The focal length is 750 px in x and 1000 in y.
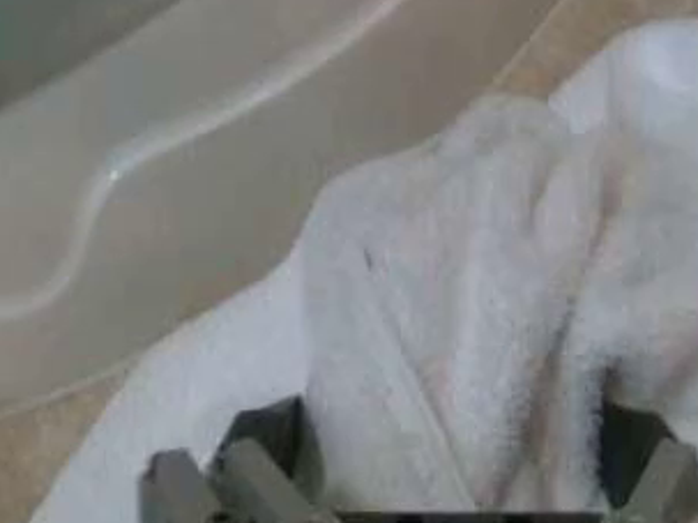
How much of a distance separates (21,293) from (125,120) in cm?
9.3

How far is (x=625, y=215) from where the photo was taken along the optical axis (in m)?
0.227

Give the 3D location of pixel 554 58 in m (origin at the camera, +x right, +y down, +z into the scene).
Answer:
(0.119, -0.087, 0.415)

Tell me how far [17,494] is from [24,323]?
0.070 meters

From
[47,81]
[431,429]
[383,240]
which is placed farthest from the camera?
[47,81]

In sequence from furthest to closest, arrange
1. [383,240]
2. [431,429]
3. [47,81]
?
[47,81]
[383,240]
[431,429]

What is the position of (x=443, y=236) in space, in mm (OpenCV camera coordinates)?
(30, -6, 230)

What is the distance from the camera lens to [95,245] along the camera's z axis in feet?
1.296

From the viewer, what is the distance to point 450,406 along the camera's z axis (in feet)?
0.654

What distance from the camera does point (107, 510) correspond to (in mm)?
267

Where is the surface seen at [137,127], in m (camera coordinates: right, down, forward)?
(-0.103, -0.050, 0.373)

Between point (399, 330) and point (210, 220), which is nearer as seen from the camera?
point (399, 330)

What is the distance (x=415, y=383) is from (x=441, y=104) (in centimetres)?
23.9

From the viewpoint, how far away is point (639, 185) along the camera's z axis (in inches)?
9.31

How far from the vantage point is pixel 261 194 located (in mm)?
402

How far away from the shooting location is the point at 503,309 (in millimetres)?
204

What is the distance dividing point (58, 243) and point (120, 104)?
66 mm

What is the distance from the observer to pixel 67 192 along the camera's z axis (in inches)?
15.07

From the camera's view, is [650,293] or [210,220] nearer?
[650,293]

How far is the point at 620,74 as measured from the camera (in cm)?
27.0

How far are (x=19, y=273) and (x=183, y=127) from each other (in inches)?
4.14

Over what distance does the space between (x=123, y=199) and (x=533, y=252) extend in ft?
0.782
